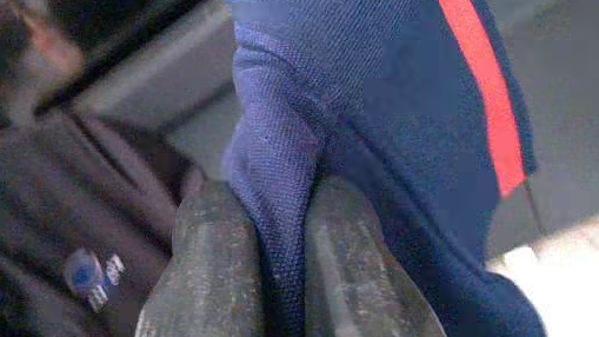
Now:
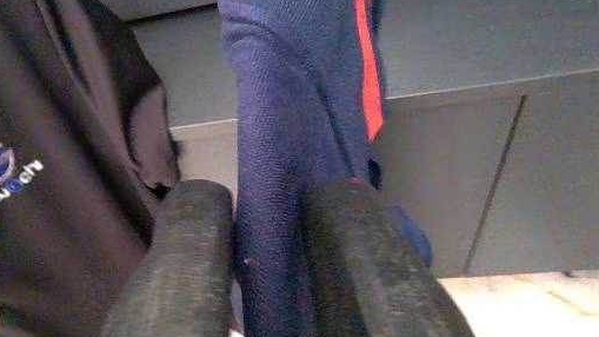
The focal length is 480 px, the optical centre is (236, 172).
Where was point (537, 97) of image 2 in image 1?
hidden
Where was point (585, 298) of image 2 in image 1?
out of view
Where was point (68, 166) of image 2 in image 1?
[140, 252]
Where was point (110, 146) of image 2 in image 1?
[167, 226]
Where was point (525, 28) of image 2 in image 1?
out of view
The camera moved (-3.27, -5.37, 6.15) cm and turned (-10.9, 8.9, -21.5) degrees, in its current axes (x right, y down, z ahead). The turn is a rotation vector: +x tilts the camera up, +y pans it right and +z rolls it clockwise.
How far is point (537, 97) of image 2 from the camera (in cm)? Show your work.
Same point in image 1: hidden, so can't triangulate
Estimated depth ≈ 34.9 cm
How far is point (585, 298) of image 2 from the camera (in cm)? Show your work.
Same point in image 1: out of view, so can't triangulate
Estimated depth ≈ 76.0 cm
